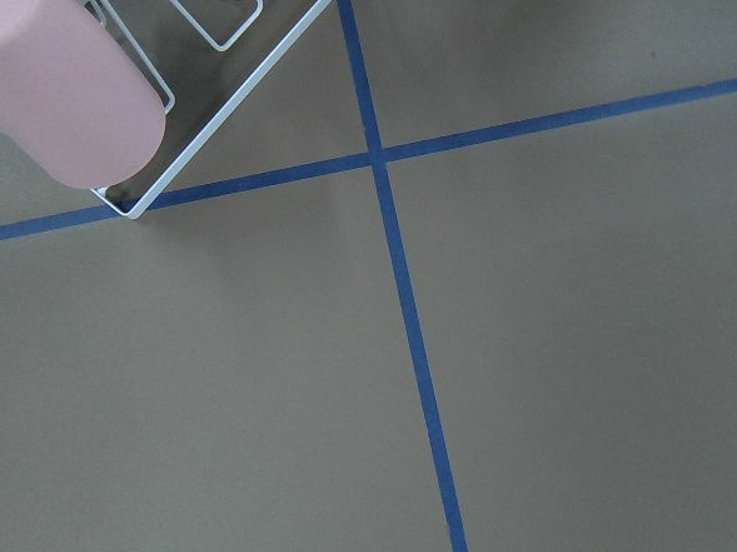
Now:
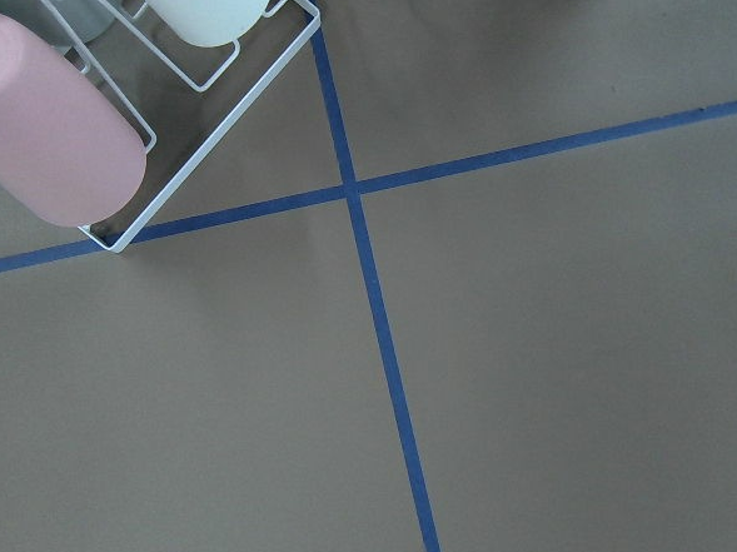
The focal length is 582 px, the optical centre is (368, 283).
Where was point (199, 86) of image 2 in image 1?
[220, 45]
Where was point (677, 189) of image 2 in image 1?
[718, 162]
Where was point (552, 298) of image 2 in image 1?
[584, 274]
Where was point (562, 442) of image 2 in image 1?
[591, 422]
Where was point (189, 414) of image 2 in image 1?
[207, 387]
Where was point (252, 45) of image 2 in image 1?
[275, 3]
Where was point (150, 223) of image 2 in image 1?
[168, 189]
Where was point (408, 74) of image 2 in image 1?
[438, 36]
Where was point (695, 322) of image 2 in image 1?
[732, 301]
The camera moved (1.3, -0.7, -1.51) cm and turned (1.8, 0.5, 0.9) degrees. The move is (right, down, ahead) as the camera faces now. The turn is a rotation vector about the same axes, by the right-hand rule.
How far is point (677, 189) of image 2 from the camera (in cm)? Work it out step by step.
Match in image 1: (718, 162)
Lens distortion: small
Corrected for the turn = (718, 162) rotated by (-1.8, -0.5, -0.9) degrees = (707, 176)
Parallax in x = 707 - 677 = 30 px
Pixels from centre = 707 - 368 = 339 px
Depth = (focal length * move right - pixels from centre * move ahead) / parallax = (582 * 1.3 - 339 * (-1.51)) / 30 = (756.6 - (-511.89)) / 30 = 1268.49 / 30 = 42.3 cm
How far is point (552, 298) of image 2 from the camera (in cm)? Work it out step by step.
Match in image 1: (584, 274)
Lens distortion: small
Corrected for the turn = (584, 274) rotated by (-1.8, -0.5, -0.9) degrees = (578, 289)
Parallax in x = 578 - 552 = 26 px
Pixels from centre = 578 - 368 = 210 px
Depth = (focal length * move right - pixels from centre * move ahead) / parallax = (582 * 1.3 - 210 * (-1.51)) / 26 = (756.6 - (-317.1)) / 26 = 1073.7 / 26 = 41.3 cm
